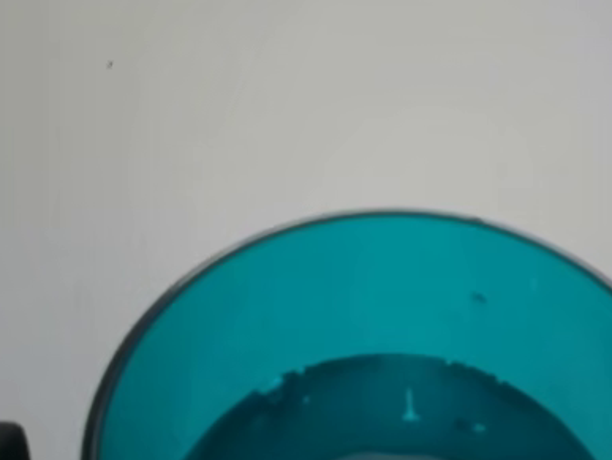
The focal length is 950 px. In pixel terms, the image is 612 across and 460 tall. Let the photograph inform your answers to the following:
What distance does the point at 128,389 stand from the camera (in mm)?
115

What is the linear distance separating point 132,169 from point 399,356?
0.160 metres

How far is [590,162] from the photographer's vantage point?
0.939 ft

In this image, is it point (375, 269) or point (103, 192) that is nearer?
point (375, 269)

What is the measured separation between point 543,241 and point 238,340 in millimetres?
149

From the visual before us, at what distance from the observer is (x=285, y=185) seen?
0.281m

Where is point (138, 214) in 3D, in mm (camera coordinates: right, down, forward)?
(-47, -5, 274)

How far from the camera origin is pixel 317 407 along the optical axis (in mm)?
150

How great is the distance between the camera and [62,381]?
0.233 m

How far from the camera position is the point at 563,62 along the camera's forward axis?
0.324m

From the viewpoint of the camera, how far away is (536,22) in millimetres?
342

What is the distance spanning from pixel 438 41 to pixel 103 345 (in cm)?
16.4

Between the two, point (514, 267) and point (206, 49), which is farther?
point (206, 49)

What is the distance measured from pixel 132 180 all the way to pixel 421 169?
86 mm

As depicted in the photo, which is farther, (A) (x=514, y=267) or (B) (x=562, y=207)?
(B) (x=562, y=207)

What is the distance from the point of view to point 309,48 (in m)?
0.332

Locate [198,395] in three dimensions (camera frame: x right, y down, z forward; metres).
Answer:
(-0.015, 0.023, 0.133)

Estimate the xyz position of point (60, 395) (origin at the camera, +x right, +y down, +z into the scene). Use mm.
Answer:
(-57, 39, 230)

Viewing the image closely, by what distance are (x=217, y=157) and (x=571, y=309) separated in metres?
0.179

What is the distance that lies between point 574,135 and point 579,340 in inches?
7.02

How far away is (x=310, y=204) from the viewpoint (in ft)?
0.904
